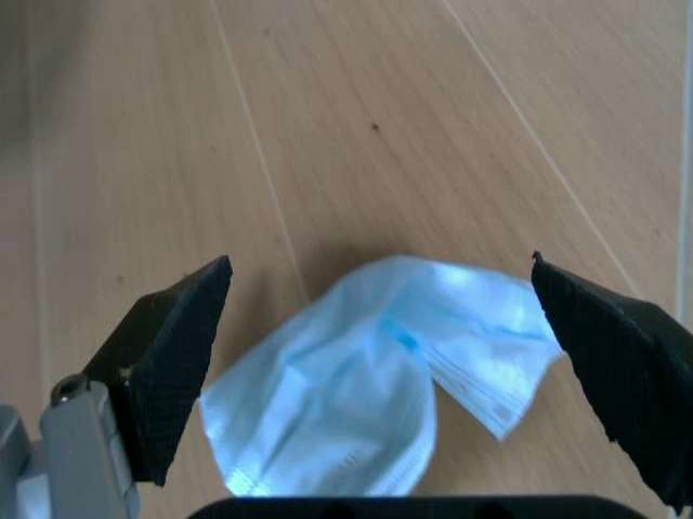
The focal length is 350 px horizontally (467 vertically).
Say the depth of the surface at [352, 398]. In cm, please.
roughly 15.9cm
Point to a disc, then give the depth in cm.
not in view
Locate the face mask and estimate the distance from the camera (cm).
[368, 378], 16.0cm
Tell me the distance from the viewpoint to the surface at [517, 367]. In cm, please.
roughly 15.5cm
